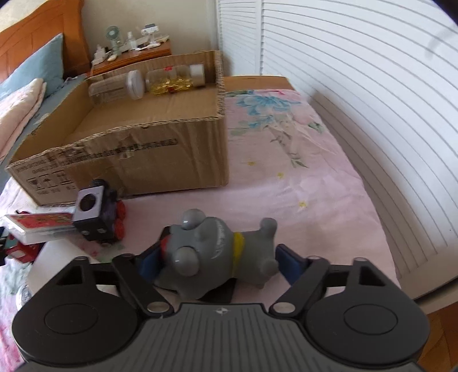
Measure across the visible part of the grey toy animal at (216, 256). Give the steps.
Real span ≈ 6.2 cm
Edges: (164, 250), (278, 264)
Apparent span = √((278 − 164)² + (264 − 250)²) = 115 px
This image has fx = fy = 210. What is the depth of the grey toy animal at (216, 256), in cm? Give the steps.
Depth = focal length × real span ÷ apparent span = 210 × 6.2 ÷ 115 = 11.3 cm
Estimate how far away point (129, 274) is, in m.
0.075
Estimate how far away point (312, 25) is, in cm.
32.5
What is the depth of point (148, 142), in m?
0.150
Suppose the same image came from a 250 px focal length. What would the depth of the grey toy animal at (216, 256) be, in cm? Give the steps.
Depth = focal length × real span ÷ apparent span = 250 × 6.2 ÷ 115 = 13.5 cm
